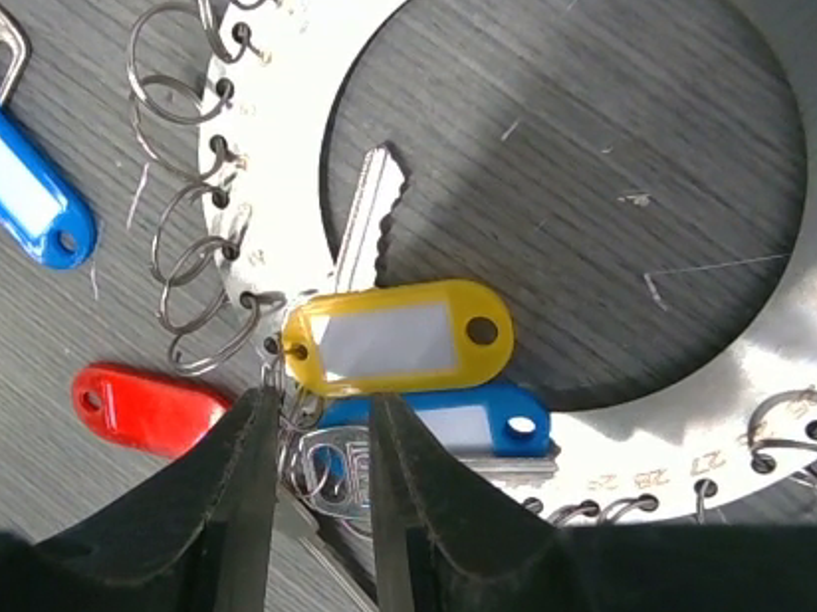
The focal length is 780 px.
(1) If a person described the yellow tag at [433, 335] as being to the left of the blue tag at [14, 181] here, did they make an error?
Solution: yes
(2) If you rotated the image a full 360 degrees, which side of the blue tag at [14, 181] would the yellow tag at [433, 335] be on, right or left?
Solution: right
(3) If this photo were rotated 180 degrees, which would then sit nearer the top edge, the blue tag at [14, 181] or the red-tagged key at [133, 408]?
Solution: the red-tagged key
